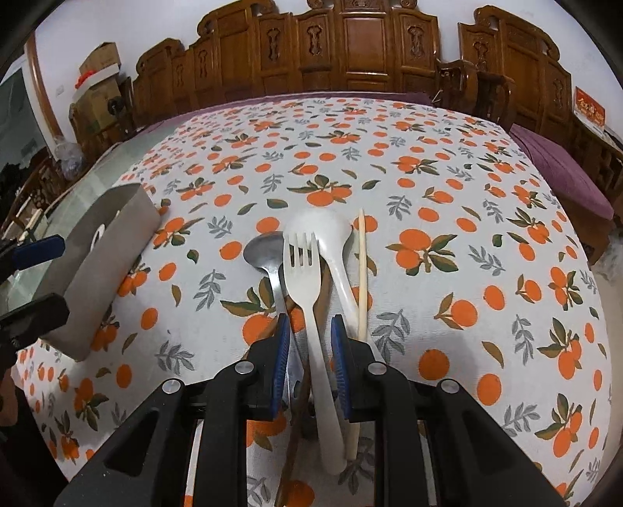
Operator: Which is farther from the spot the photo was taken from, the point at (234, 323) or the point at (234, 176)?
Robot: the point at (234, 176)
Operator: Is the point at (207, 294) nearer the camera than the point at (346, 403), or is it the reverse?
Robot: the point at (346, 403)
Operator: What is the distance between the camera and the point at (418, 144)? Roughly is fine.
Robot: approximately 290 mm
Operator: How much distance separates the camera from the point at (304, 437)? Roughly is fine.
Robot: approximately 109 mm
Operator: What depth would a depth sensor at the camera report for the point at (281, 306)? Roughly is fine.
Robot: approximately 158 mm
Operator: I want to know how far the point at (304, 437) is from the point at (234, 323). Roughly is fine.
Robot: approximately 90 mm
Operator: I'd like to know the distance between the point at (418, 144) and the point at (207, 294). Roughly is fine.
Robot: approximately 328 mm
